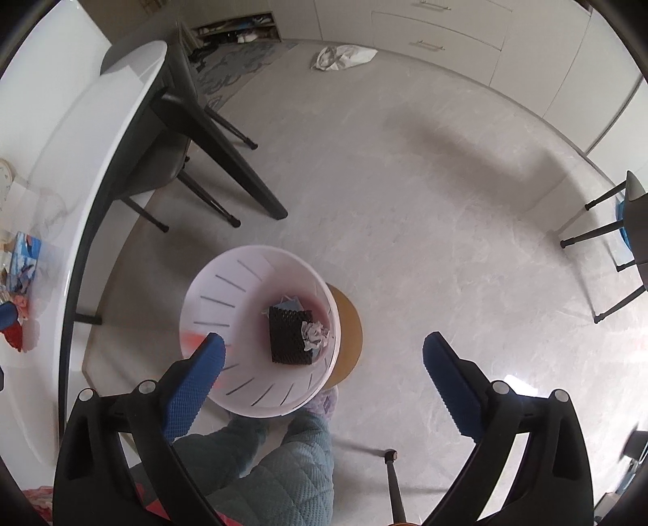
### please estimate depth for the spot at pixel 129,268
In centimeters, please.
102.1 centimeters from the camera.

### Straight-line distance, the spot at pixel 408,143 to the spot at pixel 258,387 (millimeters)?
Straight line: 1047 millimeters.

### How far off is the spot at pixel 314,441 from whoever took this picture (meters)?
It's 0.548 meters away.

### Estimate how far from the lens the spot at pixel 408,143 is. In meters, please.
Its depth is about 0.945 meters.

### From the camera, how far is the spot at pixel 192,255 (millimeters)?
Approximately 969 millimeters.

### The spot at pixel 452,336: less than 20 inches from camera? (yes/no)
no

